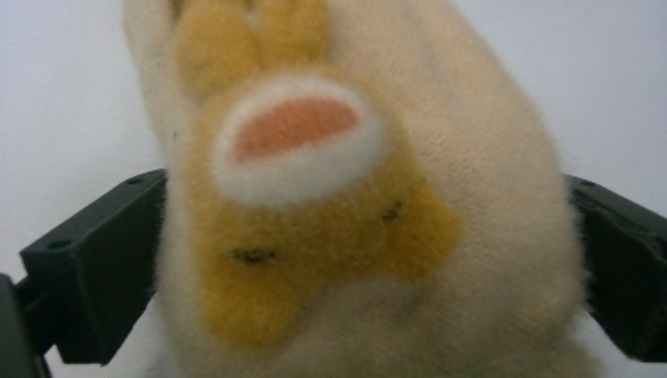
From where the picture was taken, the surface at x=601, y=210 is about 6.6 cm away.
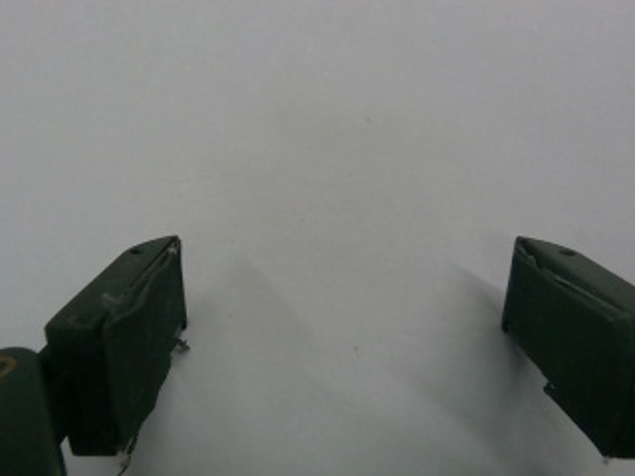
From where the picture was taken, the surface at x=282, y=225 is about 11.9 cm away.
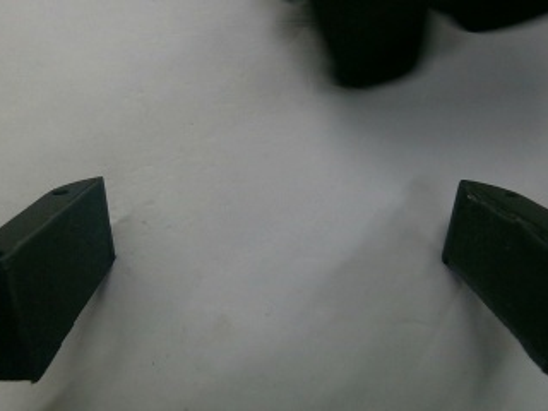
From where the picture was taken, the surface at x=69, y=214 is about 7.1 cm away.
